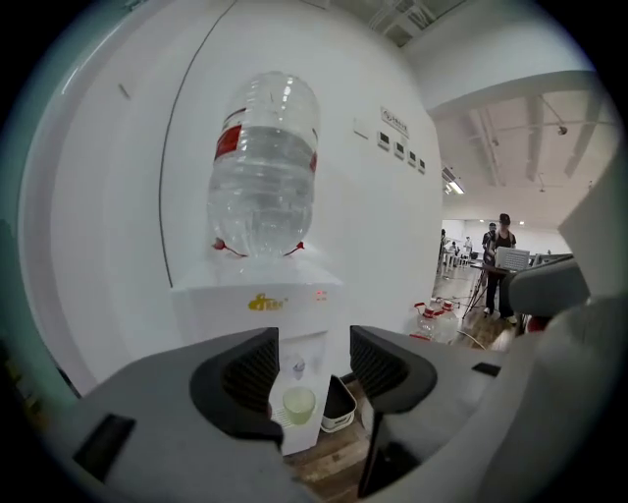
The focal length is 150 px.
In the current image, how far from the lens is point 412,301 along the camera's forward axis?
937mm

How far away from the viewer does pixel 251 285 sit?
0.704 ft

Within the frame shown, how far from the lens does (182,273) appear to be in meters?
0.377

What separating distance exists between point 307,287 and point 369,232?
526mm

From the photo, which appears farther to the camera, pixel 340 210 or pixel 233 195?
pixel 340 210

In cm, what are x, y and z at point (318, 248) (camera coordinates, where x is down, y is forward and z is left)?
(-1.6, 57.6, -1.6)

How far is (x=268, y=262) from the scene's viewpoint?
31.3 cm

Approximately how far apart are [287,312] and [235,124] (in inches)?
14.54

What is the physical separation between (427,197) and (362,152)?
2.151 ft

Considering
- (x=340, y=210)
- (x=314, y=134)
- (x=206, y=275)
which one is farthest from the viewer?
(x=340, y=210)

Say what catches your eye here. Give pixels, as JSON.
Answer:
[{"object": "large clear bottle", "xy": [263, 173]}, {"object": "cup", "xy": [298, 403]}]

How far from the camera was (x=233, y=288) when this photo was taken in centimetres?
20.3

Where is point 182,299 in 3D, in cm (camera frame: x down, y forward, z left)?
(7.1, 17.4, 19.9)

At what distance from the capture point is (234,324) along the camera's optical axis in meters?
0.208

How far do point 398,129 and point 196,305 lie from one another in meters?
1.232

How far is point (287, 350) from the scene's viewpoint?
0.879ft

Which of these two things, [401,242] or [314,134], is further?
[401,242]

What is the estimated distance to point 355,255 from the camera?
0.656m
